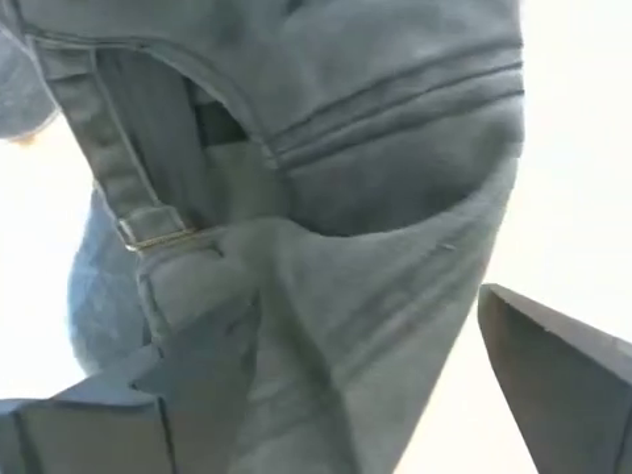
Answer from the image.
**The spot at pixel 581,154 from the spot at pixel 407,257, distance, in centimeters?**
about 17.8cm

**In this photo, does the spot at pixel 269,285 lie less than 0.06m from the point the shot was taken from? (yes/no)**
no

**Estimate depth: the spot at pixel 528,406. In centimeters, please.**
about 8.4cm

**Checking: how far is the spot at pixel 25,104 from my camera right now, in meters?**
about 0.307m

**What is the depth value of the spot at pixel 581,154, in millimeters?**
about 225mm

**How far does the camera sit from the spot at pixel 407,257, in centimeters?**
about 10.6cm

